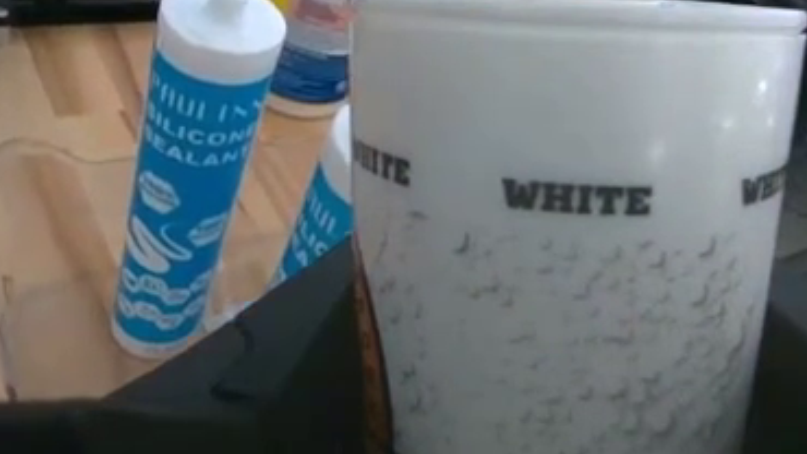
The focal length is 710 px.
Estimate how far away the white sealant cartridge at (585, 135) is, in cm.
7.2
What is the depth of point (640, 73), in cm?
6.0
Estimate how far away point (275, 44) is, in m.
0.28
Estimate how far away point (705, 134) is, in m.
0.06
